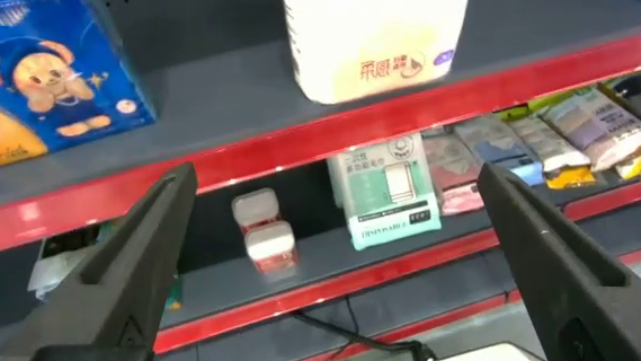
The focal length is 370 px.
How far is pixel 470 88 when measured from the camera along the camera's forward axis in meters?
0.37

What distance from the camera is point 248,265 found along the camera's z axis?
2.250ft

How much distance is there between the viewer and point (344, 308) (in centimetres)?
98.8

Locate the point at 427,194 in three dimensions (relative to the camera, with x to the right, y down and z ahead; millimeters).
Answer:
(199, 27, 698)

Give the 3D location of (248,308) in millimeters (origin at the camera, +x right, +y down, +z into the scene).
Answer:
(-128, 225, 640)

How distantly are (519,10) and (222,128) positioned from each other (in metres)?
0.35

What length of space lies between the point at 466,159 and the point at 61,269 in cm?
72.8

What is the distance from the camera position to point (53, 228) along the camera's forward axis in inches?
13.07

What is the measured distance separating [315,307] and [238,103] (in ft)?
2.43

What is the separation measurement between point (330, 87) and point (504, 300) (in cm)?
97.3

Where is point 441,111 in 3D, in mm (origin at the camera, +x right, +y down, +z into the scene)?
(119, -69, 374)

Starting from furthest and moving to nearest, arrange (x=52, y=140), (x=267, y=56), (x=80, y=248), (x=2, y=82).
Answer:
(x=80, y=248), (x=267, y=56), (x=52, y=140), (x=2, y=82)

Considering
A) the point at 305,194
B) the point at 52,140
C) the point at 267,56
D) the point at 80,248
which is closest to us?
the point at 52,140

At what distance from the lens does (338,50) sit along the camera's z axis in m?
0.31

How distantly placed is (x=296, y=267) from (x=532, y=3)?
524mm

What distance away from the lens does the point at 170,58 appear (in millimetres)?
425

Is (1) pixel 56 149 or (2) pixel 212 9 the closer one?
(1) pixel 56 149

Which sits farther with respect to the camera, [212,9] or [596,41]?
[212,9]

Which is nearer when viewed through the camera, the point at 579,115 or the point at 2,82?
the point at 2,82

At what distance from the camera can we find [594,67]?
15.68 inches

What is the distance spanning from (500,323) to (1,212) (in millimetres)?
1200

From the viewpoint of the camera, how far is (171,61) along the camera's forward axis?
42.0cm

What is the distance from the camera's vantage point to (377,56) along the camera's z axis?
0.32 metres
